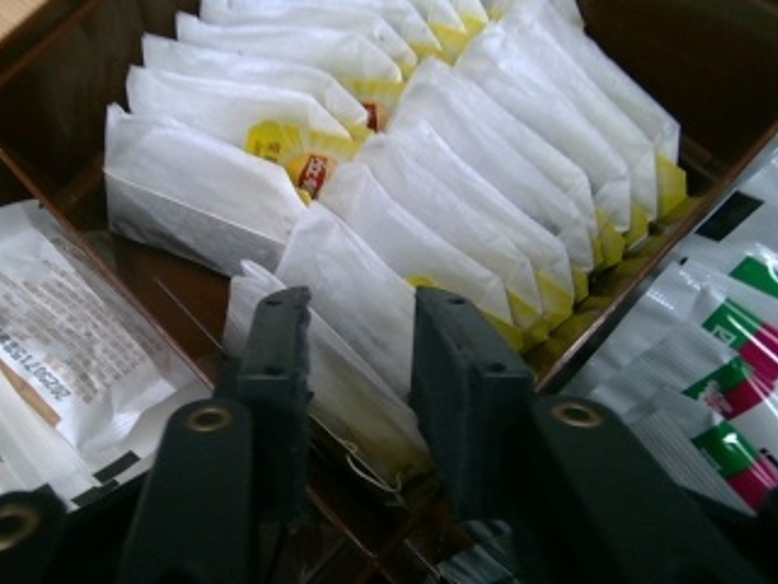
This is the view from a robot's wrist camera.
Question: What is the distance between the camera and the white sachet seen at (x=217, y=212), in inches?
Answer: About 5.4 inches.

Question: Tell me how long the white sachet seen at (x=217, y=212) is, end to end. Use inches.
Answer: About 2.1 inches.

